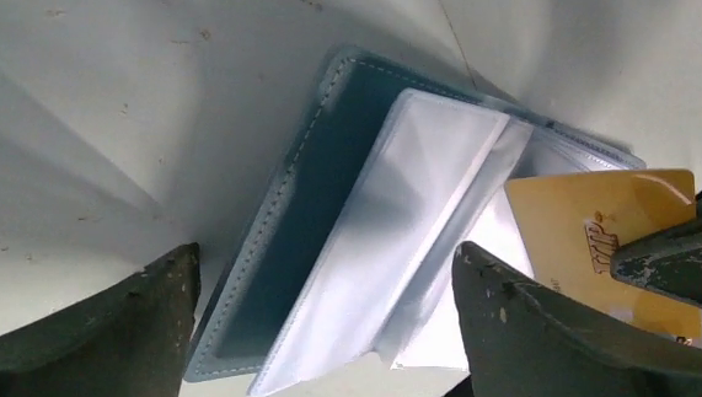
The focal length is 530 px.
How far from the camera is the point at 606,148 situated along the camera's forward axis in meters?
0.199

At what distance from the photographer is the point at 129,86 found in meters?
0.120

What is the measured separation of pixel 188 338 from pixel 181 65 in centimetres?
7.0

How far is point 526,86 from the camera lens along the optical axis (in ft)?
0.557

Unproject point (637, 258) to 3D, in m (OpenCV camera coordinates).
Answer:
(0.094, 0.020, 0.177)

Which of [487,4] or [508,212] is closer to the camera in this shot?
[487,4]

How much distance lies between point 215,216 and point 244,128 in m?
0.027

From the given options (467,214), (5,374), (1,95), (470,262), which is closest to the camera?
(5,374)

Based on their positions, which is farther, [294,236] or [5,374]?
[294,236]

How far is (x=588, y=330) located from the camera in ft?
0.281

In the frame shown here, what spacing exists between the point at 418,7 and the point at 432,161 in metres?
0.045

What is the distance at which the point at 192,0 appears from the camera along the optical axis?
0.380ft

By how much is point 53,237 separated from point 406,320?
120mm

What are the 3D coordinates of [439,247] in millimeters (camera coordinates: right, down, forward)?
(30, 17, 185)

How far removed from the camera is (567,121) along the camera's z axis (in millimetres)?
185

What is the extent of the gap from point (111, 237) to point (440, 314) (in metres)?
0.119

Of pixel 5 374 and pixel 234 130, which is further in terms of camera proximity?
pixel 234 130

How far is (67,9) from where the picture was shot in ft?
0.349

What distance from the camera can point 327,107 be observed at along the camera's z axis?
144mm

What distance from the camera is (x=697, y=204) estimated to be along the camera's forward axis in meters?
0.165

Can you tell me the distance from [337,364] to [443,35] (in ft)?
0.381

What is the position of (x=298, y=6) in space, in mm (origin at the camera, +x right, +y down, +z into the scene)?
(-13, -46, 126)

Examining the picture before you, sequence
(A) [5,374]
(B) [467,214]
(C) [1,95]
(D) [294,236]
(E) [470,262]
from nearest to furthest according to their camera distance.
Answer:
(A) [5,374], (C) [1,95], (E) [470,262], (D) [294,236], (B) [467,214]
